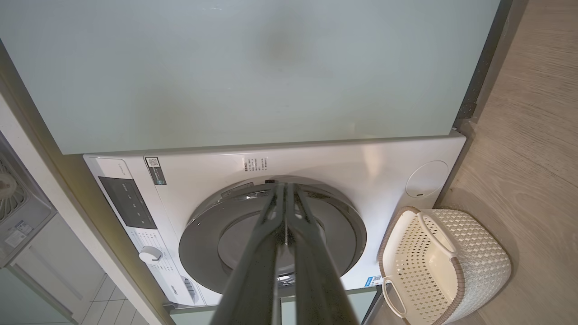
How far is point (x=41, y=241) from where the picture was taken? 35.8 inches
Is it point (x=385, y=264) or the door at (x=212, y=225) that's farther from the camera? Point (x=385, y=264)
What's the z-distance of point (x=123, y=216) from the camera? 19.5 inches
please estimate depth for point (x=195, y=188) 17.8 inches
Point (x=330, y=229) is how far from the camera? 20.7 inches
So how far away from us is point (x=427, y=282) in this picture? 23.9 inches
How far does point (x=427, y=282) sit from the door at (x=212, y=225)? 24.0 inches
the depth at point (x=511, y=85)? 15.8 inches
